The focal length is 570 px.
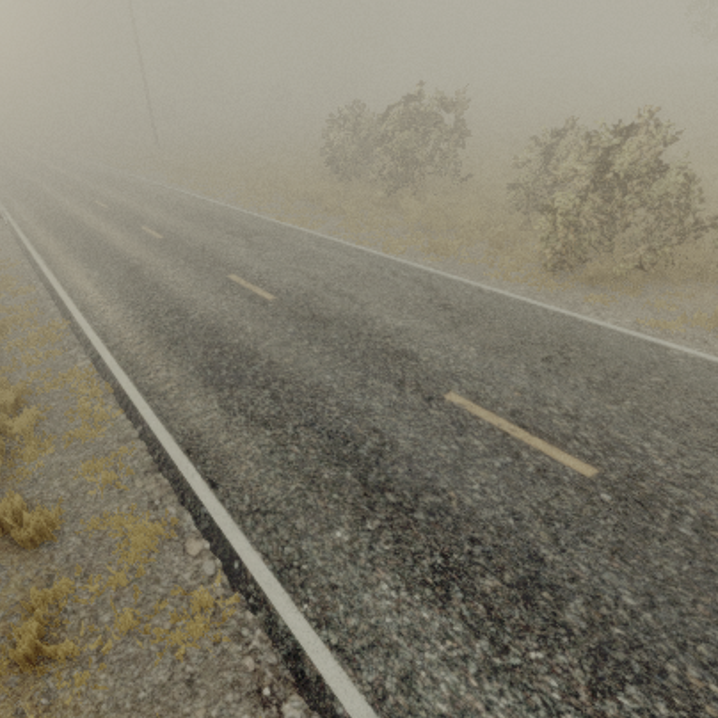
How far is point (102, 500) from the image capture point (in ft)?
22.8

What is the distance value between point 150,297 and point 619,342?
9.54 m

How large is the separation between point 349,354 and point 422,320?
1.77m

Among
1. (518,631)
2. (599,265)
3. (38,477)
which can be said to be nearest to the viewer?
(518,631)

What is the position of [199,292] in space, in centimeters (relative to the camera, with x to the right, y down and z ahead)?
(-373, -155, 1277)

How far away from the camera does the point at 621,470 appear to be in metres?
6.76

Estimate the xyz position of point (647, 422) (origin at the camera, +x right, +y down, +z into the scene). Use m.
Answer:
(3.45, 0.77, 7.56)

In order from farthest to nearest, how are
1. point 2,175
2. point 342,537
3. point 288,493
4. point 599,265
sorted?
point 2,175, point 599,265, point 288,493, point 342,537

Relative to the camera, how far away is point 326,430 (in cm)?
769

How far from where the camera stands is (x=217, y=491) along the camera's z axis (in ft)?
22.3

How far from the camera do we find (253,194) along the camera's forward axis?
23530 mm

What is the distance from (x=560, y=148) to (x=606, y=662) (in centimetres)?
1363

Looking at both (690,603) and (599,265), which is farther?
(599,265)

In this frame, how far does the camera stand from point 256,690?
4775 millimetres

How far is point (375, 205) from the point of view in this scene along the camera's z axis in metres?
19.6

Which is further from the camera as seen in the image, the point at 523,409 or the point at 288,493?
the point at 523,409

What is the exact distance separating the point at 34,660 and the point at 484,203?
55.9 ft

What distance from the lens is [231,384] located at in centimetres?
897

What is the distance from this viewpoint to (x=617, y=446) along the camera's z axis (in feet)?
23.4

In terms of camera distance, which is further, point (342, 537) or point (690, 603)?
point (342, 537)

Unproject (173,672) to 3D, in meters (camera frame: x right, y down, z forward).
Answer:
(-1.69, 2.82, 4.91)

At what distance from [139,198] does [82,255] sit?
836 cm
